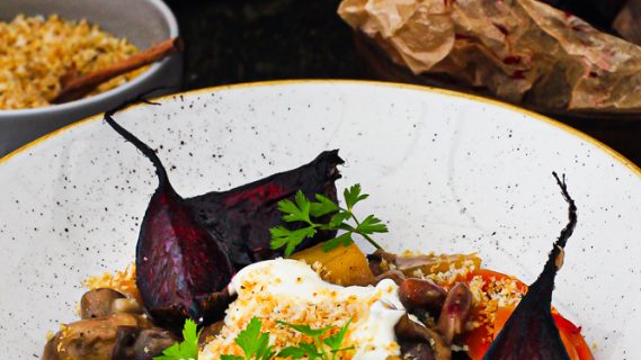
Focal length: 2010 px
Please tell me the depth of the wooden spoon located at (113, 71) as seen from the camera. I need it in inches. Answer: 34 in
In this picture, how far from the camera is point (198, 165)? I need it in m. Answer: 0.82 m
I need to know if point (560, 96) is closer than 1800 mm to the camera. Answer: Yes
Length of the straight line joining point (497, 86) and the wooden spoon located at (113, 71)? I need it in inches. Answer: 7 in
